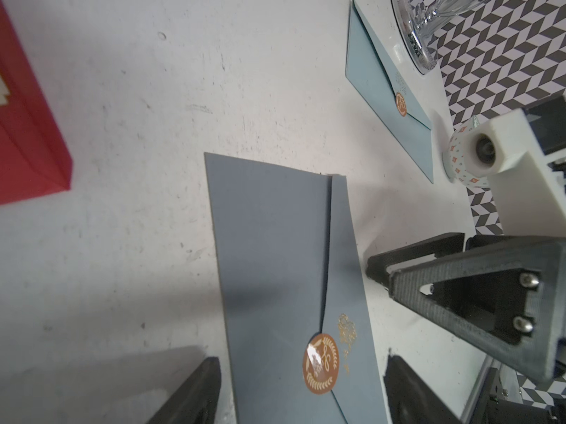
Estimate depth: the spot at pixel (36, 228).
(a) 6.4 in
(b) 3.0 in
b

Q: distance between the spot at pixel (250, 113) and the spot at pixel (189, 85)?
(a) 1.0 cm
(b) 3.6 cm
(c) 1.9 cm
b

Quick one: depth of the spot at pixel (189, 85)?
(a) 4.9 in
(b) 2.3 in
a

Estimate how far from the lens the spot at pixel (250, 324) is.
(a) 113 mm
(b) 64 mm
a

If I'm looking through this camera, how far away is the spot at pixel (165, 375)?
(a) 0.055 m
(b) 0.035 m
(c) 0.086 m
c

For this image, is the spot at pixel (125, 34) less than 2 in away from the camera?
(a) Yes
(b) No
b

